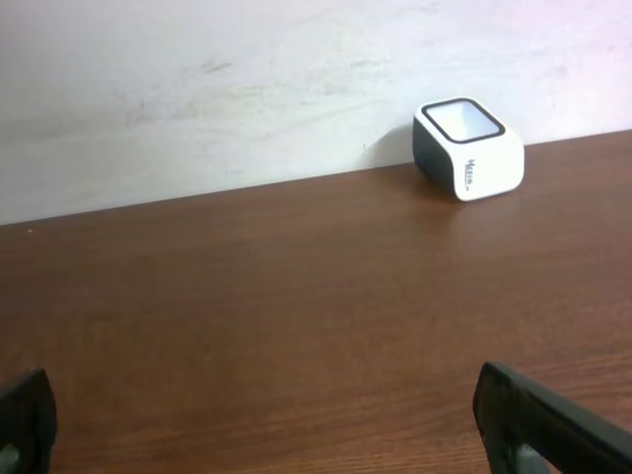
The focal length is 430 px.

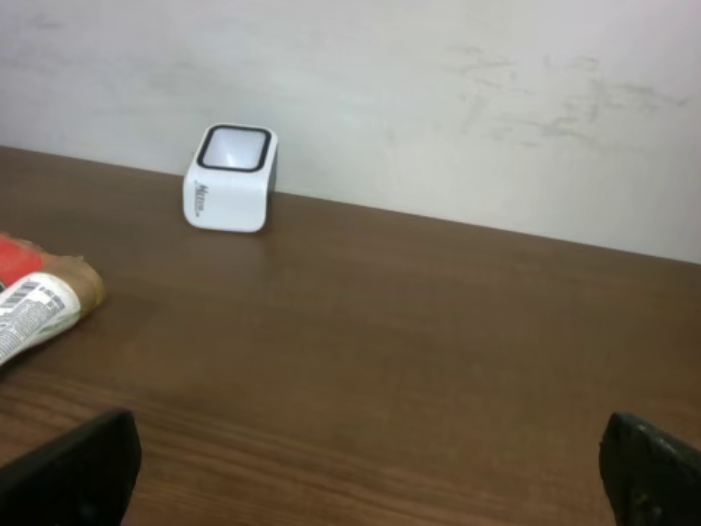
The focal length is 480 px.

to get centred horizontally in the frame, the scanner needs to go right.
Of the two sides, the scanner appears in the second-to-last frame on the right.
